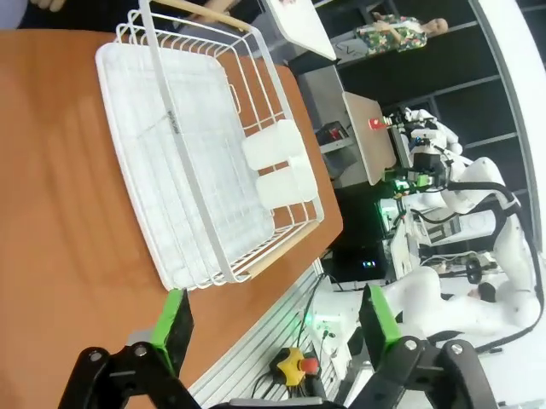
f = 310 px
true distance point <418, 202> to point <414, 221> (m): 0.86
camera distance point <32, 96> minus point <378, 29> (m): -2.10
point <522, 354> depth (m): 1.50
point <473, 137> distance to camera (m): 3.46
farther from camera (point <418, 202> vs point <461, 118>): point <461, 118>
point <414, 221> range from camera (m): 2.60
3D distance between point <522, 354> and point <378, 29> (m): 2.95
